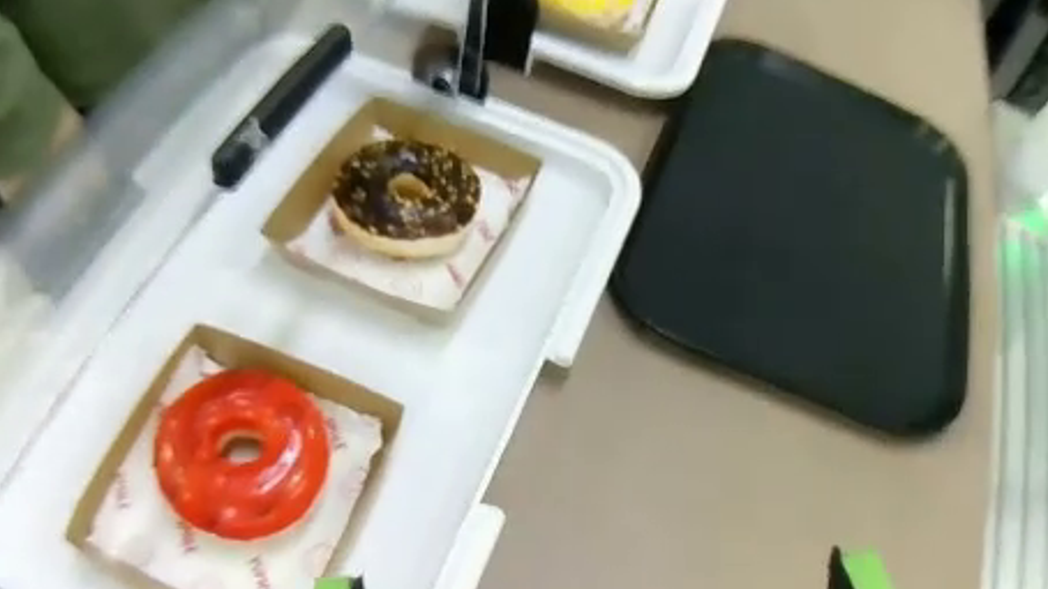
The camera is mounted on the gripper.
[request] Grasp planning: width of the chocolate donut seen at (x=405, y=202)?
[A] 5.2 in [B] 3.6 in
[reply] B
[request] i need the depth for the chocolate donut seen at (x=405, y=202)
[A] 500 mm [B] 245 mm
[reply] A
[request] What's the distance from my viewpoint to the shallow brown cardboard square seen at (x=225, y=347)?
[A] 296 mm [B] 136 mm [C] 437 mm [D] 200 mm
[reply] C
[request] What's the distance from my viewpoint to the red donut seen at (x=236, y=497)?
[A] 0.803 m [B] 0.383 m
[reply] B
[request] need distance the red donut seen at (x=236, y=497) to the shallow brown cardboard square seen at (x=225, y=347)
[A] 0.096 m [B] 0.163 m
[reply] A
